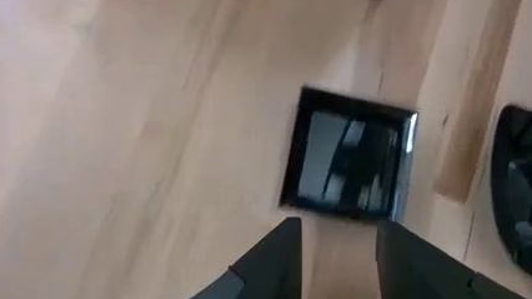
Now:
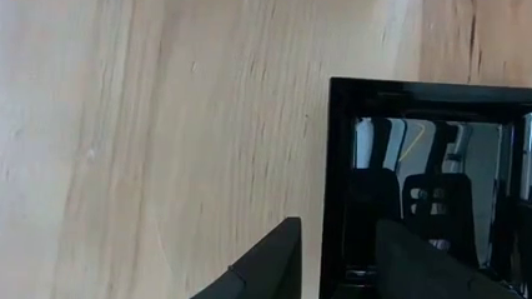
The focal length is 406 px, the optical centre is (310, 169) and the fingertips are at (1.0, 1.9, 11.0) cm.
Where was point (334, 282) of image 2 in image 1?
[289, 194]
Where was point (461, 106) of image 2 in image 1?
[368, 114]
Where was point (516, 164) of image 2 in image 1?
[397, 153]
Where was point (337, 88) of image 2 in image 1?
[305, 93]
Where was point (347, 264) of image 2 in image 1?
[299, 187]
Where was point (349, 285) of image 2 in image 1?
[299, 199]
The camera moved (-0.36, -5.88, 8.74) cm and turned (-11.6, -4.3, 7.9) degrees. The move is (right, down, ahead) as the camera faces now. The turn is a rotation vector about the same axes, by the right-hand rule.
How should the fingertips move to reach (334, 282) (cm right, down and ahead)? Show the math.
Same point in image 1: (289, 194)
Lens distortion: small
Corrected for the turn = (289, 194) rotated by (11.6, 4.3, -7.9) degrees = (317, 112)
Disparity in y = 112 - 282 = -170 px
Pixels from centre = 112 - 169 = -57 px
Depth = (focal length · move down - pixels from centre · move ahead) / disparity = (406 · (-5.88) - (-57) · 8.74) / (-170) = (-2387.28 - (-498.18)) / (-170) = -1889.1 / (-170) = 11.1 cm
Right of the camera = (x - centre x) · depth / focal length = (334 - 310) · 11.1 / 406 = 0.7 cm
Down from the camera = (y - centre y) · depth / focal length = (282 - 169) · 11.1 / 406 = 3.1 cm
From the fingertips = (right, down, depth) - fingertips = (0.7, 3.1, 11.1) - (1.0, 1.9, 11.0) = (-0.3, 1.2, 0.1) cm
Between the fingers? maybe
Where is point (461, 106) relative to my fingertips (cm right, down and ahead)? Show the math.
Same point in image 1: (368, 114)
Lens distortion: small
Corrected for the turn = (368, 114) rotated by (11.6, 4.3, -7.9) degrees = (389, 15)
Disparity in y = 15 - 106 = -91 px
Pixels from centre = 15 - 169 = -154 px
Depth = (focal length · move down - pixels from centre · move ahead) / disparity = (406 · (-5.88) - (-154) · 8.74) / (-91) = (-2387.28 - (-1345.96)) / (-91) = -1041.32 / (-91) = 11.4 cm
Right of the camera = (x - centre x) · depth / focal length = (461 - 310) · 11.4 / 406 = 4.2 cm
Down from the camera = (y - centre y) · depth / focal length = (106 - 169) · 11.4 / 406 = -1.8 cm
From the fingertips = (right, down, depth) - fingertips = (4.2, -1.8, 11.4) - (1.0, 1.9, 11.0) = (3.2, -3.7, 0.4) cm
Between the fingers? no
